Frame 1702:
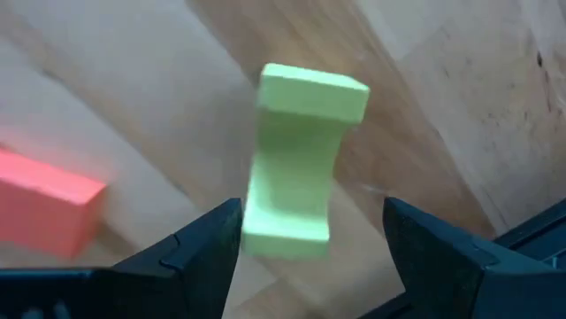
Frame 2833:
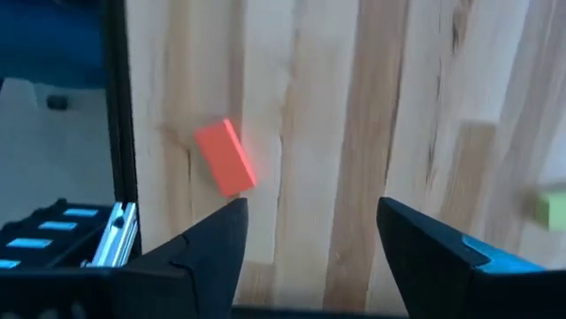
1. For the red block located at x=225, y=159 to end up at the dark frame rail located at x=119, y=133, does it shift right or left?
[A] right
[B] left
[B] left
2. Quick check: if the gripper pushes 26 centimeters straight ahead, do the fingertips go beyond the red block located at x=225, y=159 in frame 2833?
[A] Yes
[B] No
[A] Yes
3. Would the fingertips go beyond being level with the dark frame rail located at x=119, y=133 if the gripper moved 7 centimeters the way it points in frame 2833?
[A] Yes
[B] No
[B] No
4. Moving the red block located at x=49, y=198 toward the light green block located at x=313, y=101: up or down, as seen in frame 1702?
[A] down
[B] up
[B] up
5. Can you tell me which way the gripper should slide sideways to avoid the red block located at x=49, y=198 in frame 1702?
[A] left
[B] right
[B] right
